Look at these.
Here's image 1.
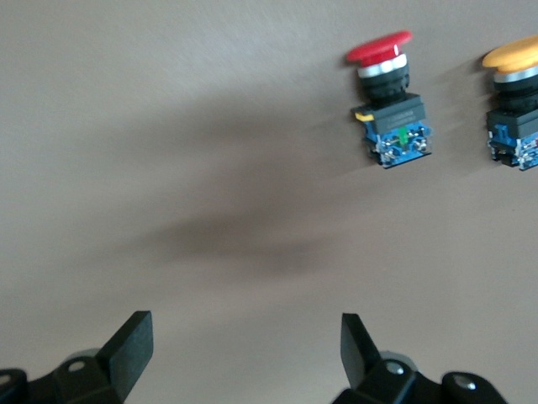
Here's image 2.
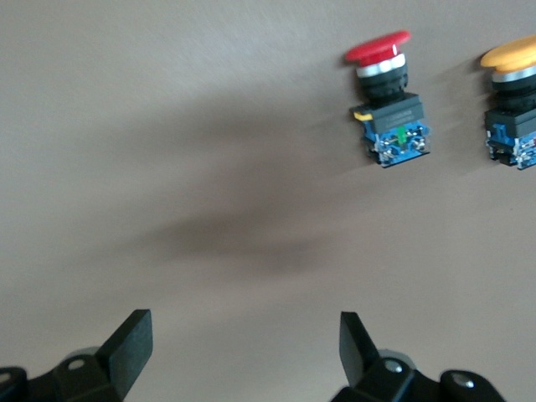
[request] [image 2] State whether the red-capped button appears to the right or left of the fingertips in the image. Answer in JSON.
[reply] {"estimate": "right"}
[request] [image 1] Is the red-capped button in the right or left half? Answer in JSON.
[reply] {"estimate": "right"}
